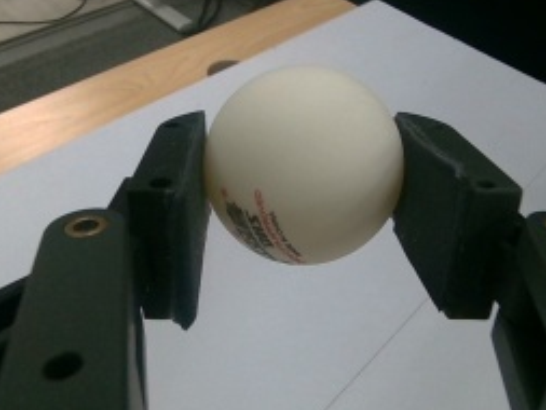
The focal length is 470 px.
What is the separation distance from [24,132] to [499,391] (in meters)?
0.45

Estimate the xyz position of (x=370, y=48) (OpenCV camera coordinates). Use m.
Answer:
(0.115, -0.185, 0.549)

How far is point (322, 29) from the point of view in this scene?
22.43 inches

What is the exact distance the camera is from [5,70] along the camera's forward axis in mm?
1586

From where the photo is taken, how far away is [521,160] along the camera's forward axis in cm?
44.3

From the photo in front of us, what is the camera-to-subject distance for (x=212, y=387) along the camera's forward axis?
28.0 centimetres

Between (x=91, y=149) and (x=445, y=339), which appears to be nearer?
(x=445, y=339)

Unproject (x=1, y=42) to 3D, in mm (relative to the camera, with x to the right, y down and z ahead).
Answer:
(-1008, -604, 1700)

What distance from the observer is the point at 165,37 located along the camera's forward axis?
180.7 cm

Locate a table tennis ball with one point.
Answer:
(303,162)

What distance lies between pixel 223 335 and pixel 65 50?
67.02 inches

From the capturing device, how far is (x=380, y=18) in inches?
23.53

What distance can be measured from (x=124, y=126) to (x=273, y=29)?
27.4 cm

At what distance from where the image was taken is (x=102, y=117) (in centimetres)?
46.5

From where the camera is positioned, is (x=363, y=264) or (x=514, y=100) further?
(x=514, y=100)

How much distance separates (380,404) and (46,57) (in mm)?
1757

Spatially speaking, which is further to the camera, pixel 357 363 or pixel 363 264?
pixel 363 264

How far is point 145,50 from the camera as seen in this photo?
68.24 inches
